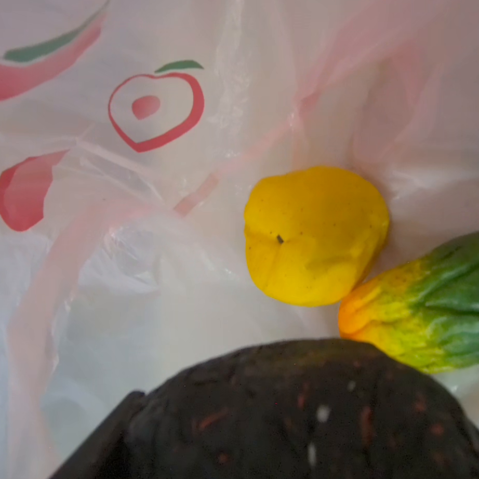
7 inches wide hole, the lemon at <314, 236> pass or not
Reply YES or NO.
YES
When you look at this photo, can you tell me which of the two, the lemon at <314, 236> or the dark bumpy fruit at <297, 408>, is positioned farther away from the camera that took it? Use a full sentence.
Comparing how far the lemon at <314, 236> and the dark bumpy fruit at <297, 408> are from the camera, the farther is the lemon.
